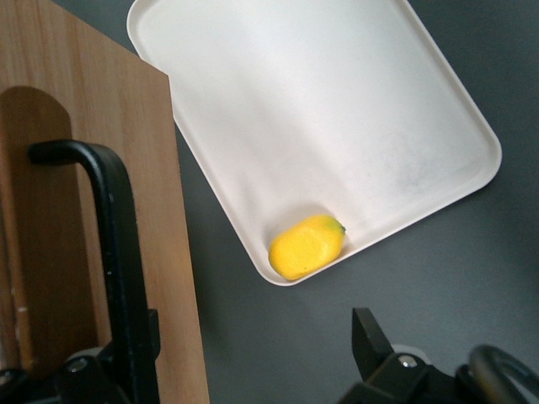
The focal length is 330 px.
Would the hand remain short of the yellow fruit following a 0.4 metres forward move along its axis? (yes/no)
No
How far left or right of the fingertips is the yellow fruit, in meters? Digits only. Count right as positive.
+0.038
